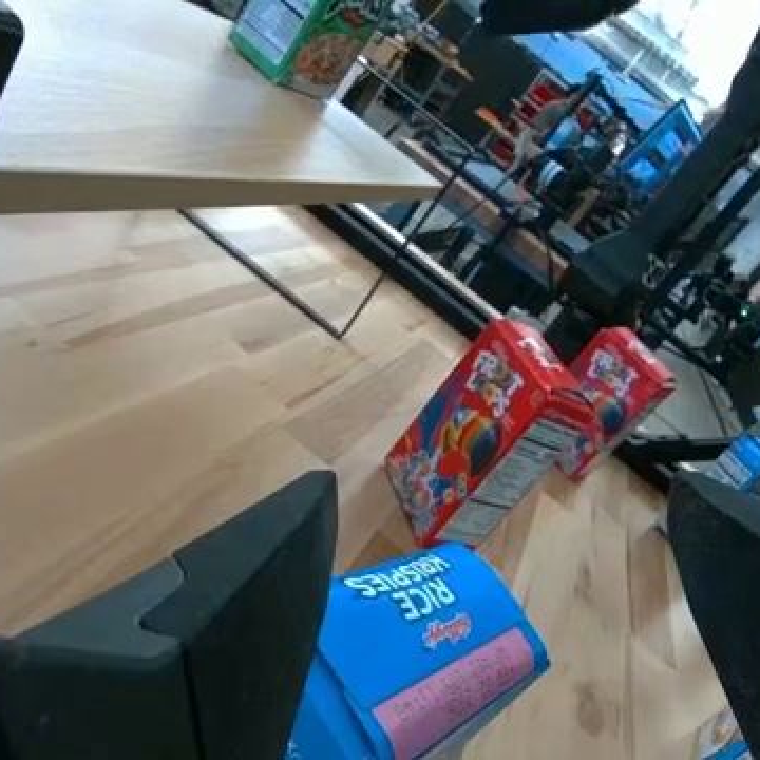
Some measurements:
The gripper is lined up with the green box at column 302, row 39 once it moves 4 inches to the left and 4 inches up.
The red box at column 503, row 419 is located 10 inches from the end effector's fingertips.
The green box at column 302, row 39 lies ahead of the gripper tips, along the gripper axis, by 14 inches.
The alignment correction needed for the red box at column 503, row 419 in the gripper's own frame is 1 inch to the right and 4 inches down.
